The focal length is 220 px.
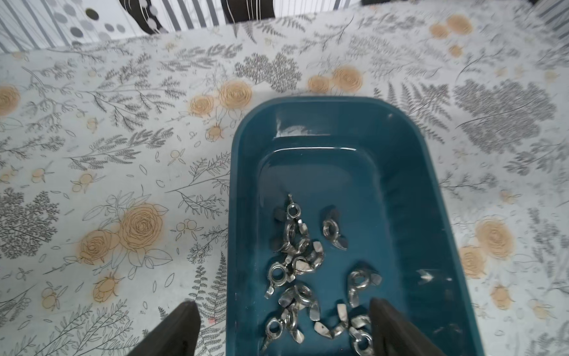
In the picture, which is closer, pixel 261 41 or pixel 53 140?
pixel 53 140

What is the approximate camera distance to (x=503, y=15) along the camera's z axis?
1.175 feet

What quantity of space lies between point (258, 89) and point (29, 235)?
0.268 metres

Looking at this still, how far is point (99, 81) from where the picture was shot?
0.256 m

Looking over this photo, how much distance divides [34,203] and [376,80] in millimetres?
401

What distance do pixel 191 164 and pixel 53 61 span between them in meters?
0.217

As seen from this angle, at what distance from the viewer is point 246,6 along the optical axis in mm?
301

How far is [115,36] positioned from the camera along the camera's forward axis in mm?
293

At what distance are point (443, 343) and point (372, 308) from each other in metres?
0.136

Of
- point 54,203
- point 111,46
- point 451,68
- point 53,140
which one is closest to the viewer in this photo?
point 54,203

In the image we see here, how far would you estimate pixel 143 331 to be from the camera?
0.177 meters

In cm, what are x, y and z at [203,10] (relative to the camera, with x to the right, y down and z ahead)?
(-10.9, -20.8, 29.3)

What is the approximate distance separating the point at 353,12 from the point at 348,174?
24.4 centimetres

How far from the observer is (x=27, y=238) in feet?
0.633

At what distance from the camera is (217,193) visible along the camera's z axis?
0.735ft

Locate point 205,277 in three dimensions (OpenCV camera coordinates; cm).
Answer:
(-7.3, 8.6, 19.6)

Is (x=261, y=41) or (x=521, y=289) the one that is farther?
(x=261, y=41)

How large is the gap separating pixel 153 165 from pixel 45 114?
0.137 m

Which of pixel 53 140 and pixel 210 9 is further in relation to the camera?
pixel 210 9

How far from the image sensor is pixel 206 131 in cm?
24.7

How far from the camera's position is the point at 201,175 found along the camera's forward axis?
22.9 cm

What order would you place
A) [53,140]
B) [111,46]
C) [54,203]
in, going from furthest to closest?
[111,46], [53,140], [54,203]

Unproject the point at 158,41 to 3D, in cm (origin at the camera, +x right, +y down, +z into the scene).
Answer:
(-16.6, -16.8, 28.6)
